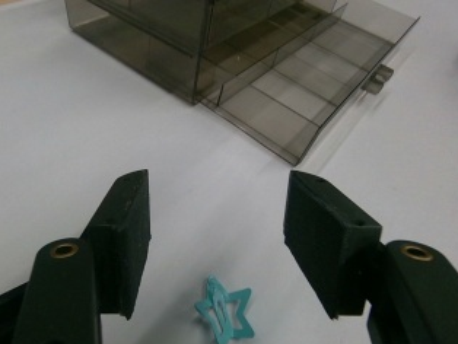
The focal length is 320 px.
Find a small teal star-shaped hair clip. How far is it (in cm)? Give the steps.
Pixel: (219, 298)
Edge pixels: (199, 313), (244, 309)
Size in pixels = √((244 − 199)² + (313 − 309)²) = 45 px
Actual size ≈ 2.0 cm
Distance from the camera = focal length × actual size ÷ size in pixels = 320 × 2.0 ÷ 45 = 14.2 cm
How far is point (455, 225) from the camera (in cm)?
18.1
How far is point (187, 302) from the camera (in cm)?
13.6
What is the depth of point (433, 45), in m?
0.33
